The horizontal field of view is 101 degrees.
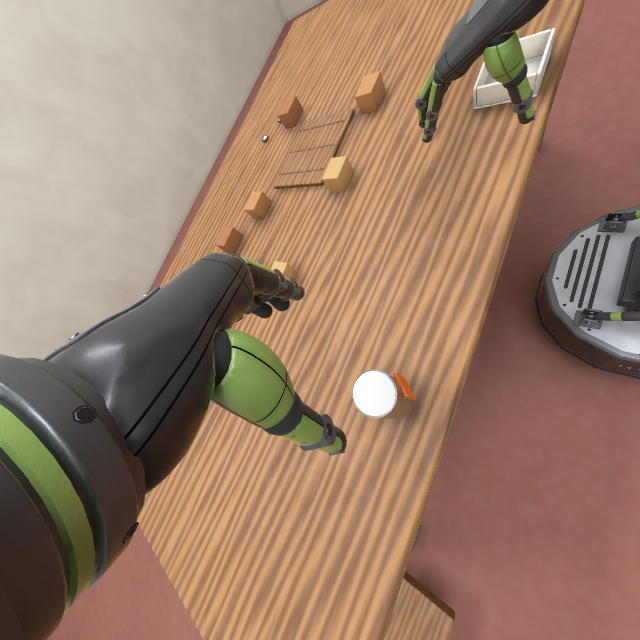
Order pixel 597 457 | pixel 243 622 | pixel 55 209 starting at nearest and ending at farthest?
1. pixel 243 622
2. pixel 597 457
3. pixel 55 209

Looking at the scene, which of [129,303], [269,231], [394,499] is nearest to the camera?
[394,499]

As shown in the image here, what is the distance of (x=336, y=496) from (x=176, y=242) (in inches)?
124.50

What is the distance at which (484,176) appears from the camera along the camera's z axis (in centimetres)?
51.1

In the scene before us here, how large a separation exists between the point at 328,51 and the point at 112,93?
2.452 meters

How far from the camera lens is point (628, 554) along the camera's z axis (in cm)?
76.4

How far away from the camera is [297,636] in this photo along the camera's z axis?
0.419 meters

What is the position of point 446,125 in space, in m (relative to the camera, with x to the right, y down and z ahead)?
(0.289, -0.445, 0.596)

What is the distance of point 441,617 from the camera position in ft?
2.650

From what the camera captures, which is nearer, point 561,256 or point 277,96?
point 561,256

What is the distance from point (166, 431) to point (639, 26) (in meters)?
2.369

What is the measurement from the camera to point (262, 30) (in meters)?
3.162

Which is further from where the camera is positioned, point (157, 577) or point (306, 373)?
point (157, 577)

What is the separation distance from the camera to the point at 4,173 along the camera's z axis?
6.318 feet

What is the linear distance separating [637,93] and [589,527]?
1747 millimetres

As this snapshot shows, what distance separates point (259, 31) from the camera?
3136 mm

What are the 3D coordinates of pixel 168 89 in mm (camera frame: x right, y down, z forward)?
(-1496, -2276, 2575)

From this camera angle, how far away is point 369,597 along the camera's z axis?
38.9cm

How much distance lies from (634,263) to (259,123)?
1.351 m

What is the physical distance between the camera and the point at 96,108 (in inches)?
87.32

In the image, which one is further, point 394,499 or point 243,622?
point 243,622

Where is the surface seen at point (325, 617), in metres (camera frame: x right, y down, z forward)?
(0.009, 0.466, 0.408)

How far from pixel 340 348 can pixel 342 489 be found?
0.254 m
